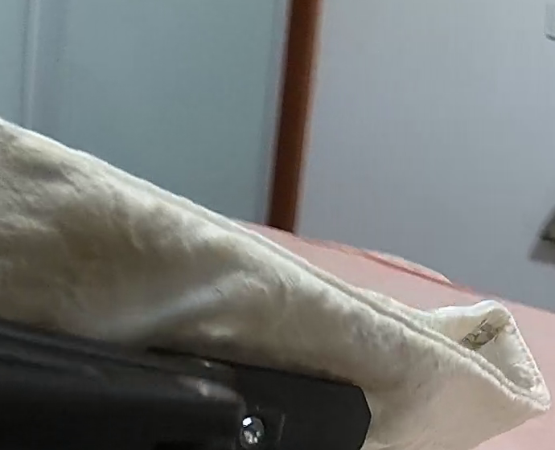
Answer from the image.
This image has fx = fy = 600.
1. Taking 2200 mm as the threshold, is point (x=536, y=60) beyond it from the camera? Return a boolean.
false
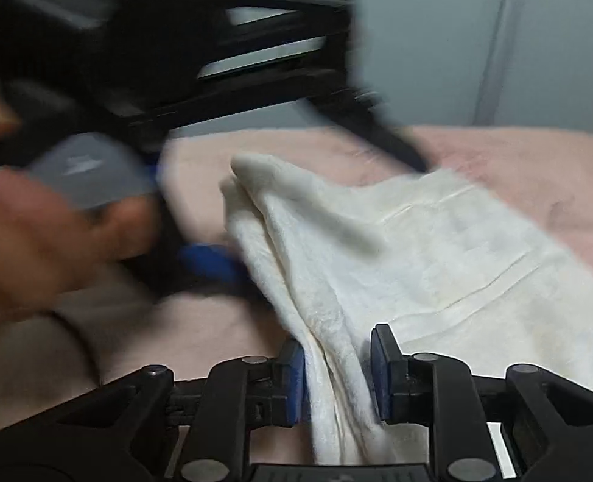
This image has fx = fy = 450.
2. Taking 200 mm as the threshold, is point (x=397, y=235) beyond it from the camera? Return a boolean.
true
